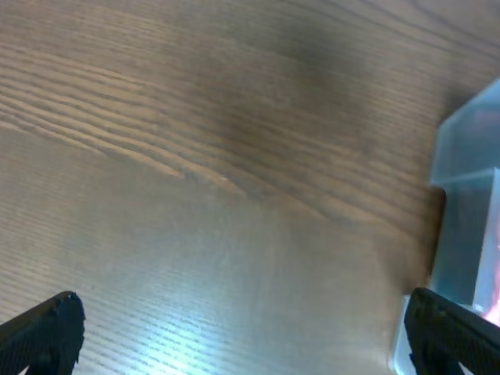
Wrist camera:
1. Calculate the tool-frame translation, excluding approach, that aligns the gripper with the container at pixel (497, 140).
168 mm to the right and 5 mm up
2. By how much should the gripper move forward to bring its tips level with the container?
roughly 136 mm
